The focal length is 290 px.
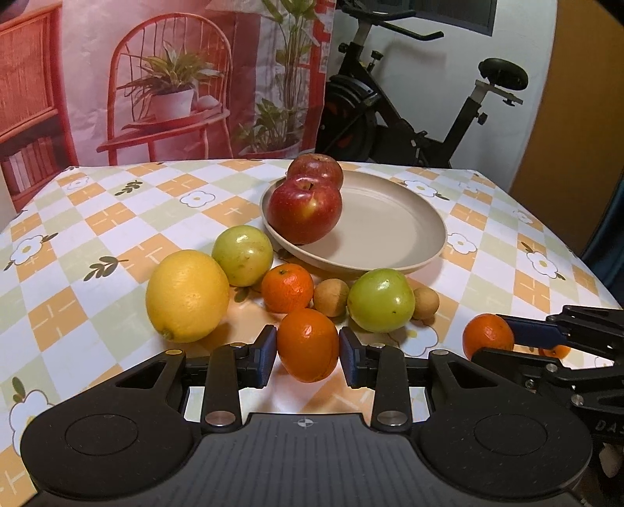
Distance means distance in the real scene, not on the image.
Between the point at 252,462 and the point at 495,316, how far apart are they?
0.166 metres

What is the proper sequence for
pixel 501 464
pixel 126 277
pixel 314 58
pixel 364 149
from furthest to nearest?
pixel 364 149 > pixel 314 58 > pixel 126 277 > pixel 501 464

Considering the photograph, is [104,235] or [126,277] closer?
[126,277]

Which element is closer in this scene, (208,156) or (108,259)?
(108,259)

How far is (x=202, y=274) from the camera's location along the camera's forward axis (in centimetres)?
16.6

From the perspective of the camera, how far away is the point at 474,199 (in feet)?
1.370

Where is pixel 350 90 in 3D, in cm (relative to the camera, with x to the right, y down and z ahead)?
(19.5, -77.2, 112.7)

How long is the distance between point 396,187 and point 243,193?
0.192 m

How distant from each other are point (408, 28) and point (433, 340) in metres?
1.532

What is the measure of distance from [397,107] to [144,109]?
1200 millimetres

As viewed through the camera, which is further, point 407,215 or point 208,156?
point 208,156

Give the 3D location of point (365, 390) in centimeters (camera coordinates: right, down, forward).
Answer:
(3.8, 8.1, 17.1)

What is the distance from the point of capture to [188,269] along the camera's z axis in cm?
16.4

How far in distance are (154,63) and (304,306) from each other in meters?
0.780

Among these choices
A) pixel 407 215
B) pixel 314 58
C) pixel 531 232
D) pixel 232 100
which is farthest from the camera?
pixel 314 58

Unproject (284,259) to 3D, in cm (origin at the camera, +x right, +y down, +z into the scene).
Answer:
(-1.9, -0.4, 25.9)

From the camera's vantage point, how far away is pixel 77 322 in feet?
0.581

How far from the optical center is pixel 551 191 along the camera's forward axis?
59.0cm

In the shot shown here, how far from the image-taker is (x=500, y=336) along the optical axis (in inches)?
5.49

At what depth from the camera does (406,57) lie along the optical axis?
1.126m

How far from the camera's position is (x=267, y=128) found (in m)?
1.031

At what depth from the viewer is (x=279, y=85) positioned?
3.104ft

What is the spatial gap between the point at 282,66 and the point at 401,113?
0.702m
